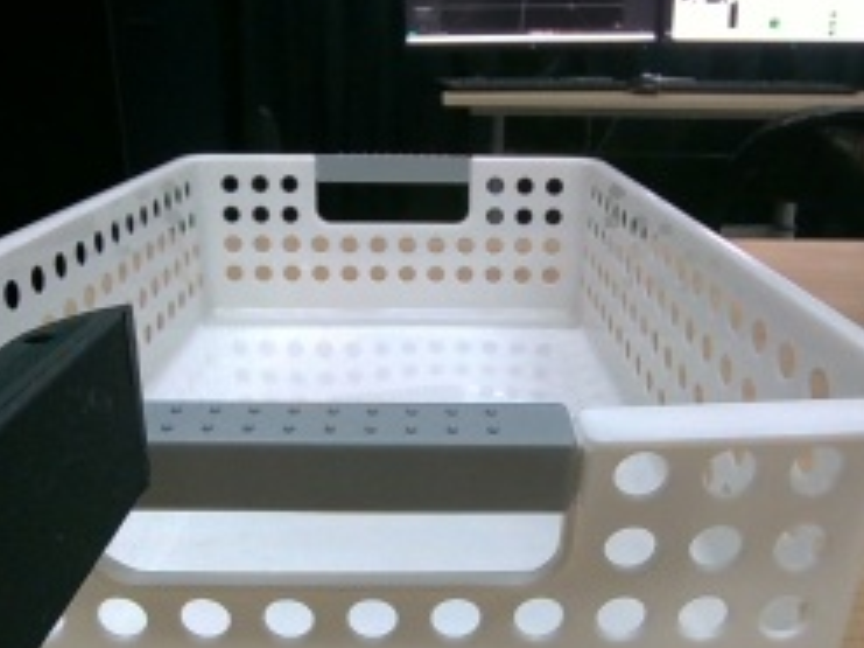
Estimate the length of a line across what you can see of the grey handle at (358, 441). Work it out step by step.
True size ~ 1.6 cm
Opposite edges: (358, 404), (358, 509)
Size in the image = 509 - 404 = 105 px
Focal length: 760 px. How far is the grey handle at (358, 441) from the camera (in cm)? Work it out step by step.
Depth = focal length * true size / size in the image = 760 * 1.6 / 105 = 11.6 cm
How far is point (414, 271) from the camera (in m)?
0.394
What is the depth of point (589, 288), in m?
0.365
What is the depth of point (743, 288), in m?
0.201
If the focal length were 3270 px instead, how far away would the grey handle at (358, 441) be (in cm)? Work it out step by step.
Depth = focal length * true size / size in the image = 3270 * 1.6 / 105 = 49.8 cm
